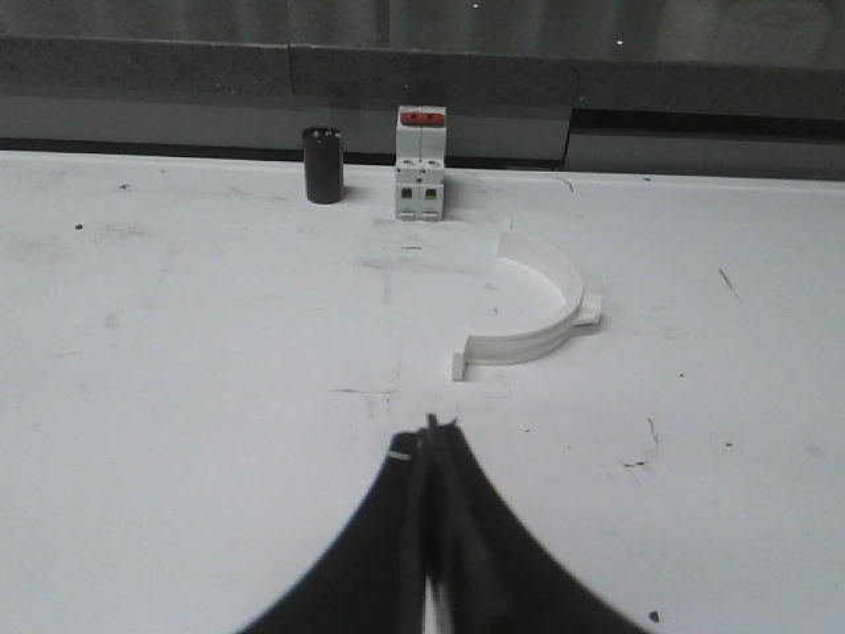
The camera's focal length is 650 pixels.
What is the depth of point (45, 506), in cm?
27.5
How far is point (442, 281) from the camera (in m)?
0.423
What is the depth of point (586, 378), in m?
0.352
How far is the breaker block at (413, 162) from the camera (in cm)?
46.4
